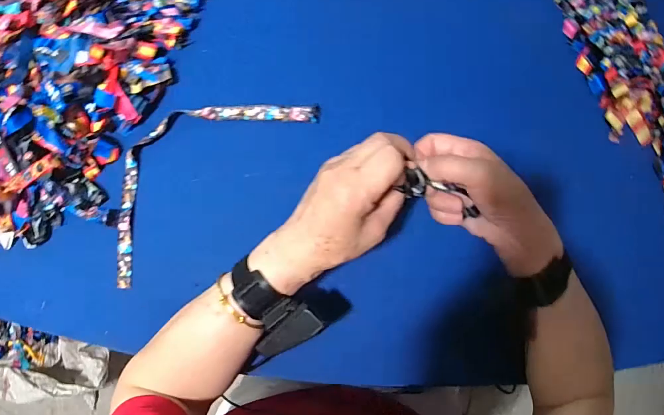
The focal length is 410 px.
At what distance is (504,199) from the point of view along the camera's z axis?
0.329 metres

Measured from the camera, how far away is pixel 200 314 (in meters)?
0.345

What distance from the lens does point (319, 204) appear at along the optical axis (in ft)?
1.074

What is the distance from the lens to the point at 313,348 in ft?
1.407

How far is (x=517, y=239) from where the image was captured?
0.342 m

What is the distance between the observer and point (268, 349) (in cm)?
36.2

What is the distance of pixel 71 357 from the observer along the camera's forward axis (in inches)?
35.49

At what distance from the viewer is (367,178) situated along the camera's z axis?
0.314 meters

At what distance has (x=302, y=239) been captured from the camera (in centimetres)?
33.7
